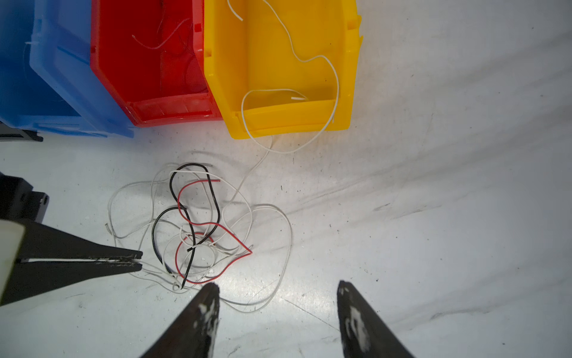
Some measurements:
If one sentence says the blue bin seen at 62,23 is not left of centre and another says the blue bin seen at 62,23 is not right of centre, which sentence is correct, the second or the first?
The second
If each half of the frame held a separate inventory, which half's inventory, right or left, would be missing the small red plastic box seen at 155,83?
Right
